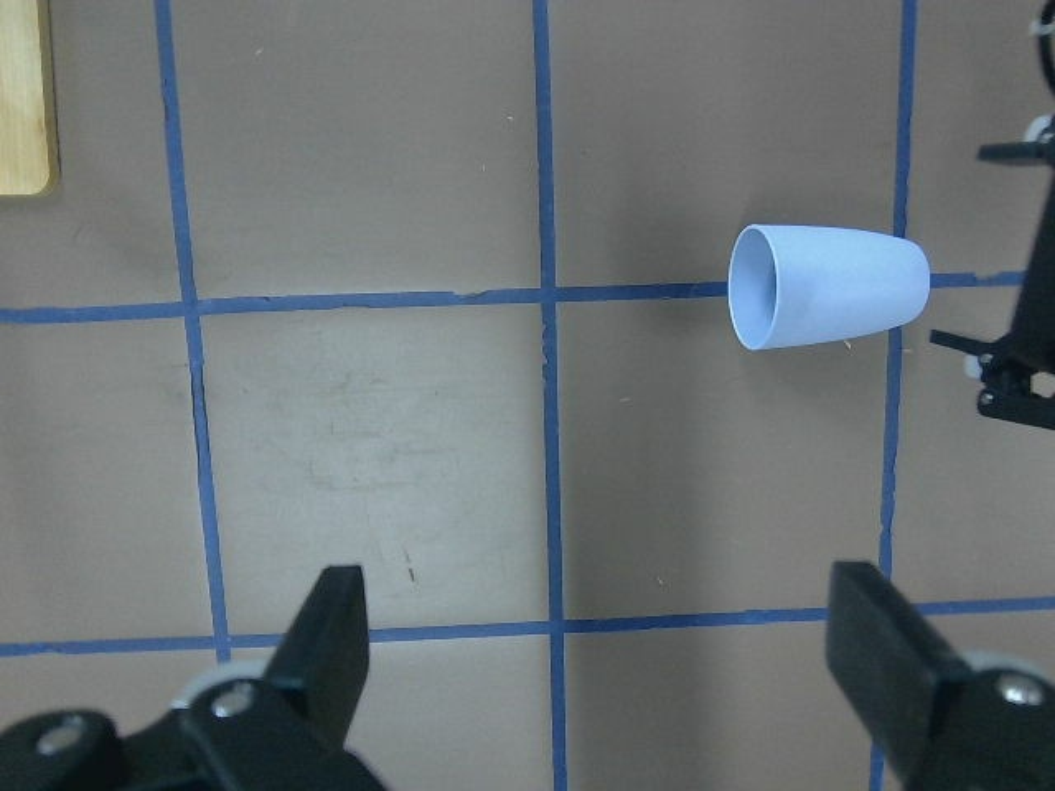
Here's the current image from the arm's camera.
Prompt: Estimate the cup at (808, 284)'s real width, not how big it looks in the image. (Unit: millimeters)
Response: Approximately 68 mm.

